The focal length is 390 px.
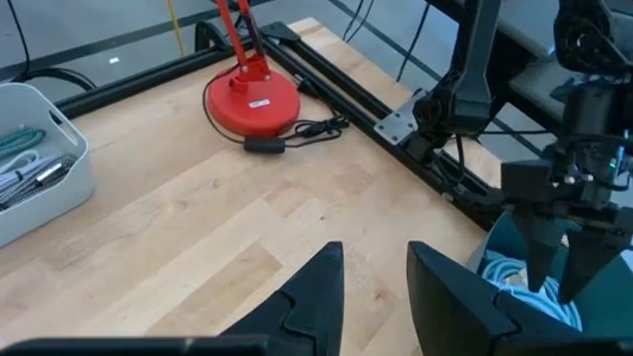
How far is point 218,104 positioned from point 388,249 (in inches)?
13.24

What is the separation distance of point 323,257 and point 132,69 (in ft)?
6.761

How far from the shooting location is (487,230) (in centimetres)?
60.9

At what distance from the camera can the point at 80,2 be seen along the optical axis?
2.079m

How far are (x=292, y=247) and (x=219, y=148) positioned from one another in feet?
0.618

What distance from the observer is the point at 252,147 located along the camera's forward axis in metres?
0.575

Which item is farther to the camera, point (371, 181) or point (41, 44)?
point (41, 44)

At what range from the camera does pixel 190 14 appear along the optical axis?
2270 millimetres

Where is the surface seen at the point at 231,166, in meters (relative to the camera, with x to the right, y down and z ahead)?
(-0.122, -0.017, 0.565)

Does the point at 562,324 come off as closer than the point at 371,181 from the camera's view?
Yes

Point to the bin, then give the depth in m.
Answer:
[620, 303], 0.458 m

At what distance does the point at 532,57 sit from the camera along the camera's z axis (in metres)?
0.775

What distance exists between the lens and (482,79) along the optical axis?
21.51 inches

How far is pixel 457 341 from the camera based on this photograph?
0.227 feet

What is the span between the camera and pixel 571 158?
0.336m

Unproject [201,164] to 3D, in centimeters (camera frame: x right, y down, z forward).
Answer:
(-16.1, -1.8, 55.3)

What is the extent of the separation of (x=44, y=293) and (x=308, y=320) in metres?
0.453

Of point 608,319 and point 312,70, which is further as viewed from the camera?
point 312,70
